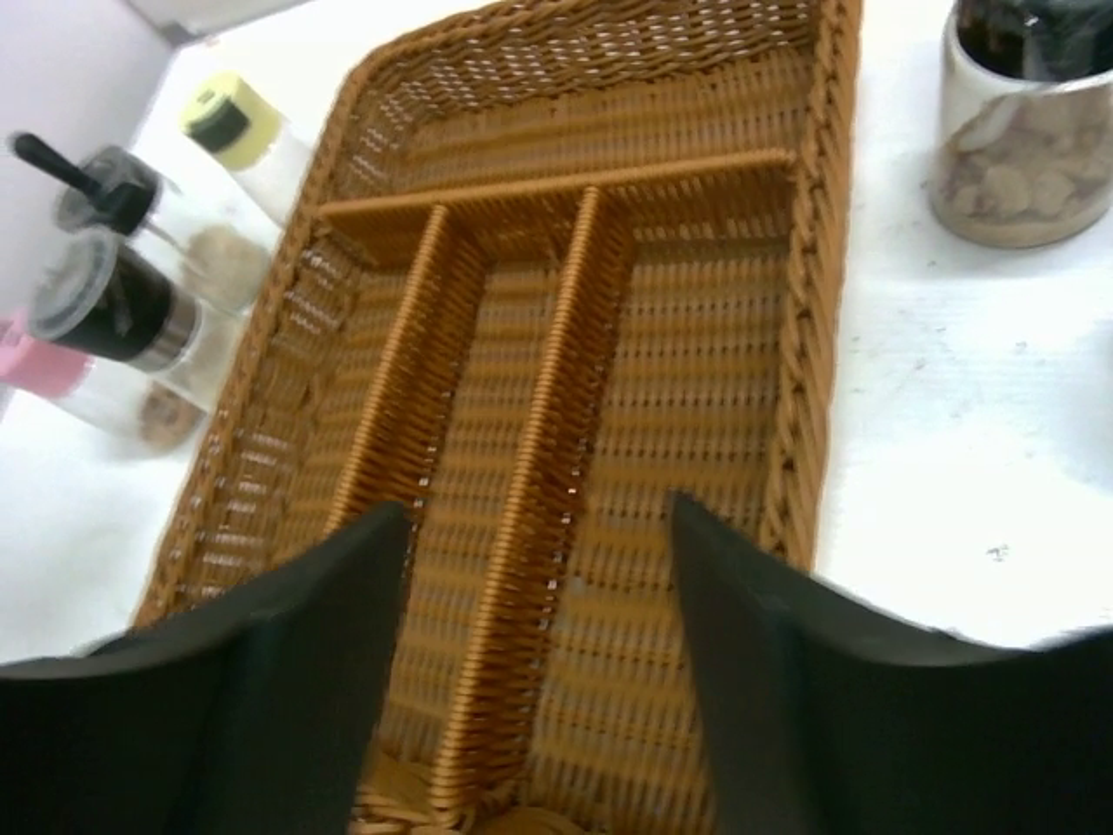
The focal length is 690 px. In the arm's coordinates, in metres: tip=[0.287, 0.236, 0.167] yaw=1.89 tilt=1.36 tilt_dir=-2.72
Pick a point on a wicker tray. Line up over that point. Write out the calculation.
Wicker tray: pixel (512, 242)
Going straight down, the gripper lands at: (711, 620)
Gap right in the image ≈ -0.074 m
Gap up in the image ≈ 0.192 m
Image right, in the arm's axes = (cos(yaw), sin(yaw)) = (cos(1.89), sin(1.89)) = (-0.314, 0.949)
Image up, in the arm's axes = (-sin(yaw), cos(yaw)) = (-0.949, -0.314)
Move = gap right · image right + gap up · image up = -0.074 · (-0.314, 0.949) + 0.192 · (-0.949, -0.314) = (-0.159, -0.131) m
Target = tip + move = (0.287, 0.236) + (-0.159, -0.131) = (0.128, 0.105) m
Distance to move = √((-0.159)² + (-0.131)²) = 0.206 m
Lined up before the move (within 0.02 m)? 0.206 ≥ 0.02, so no
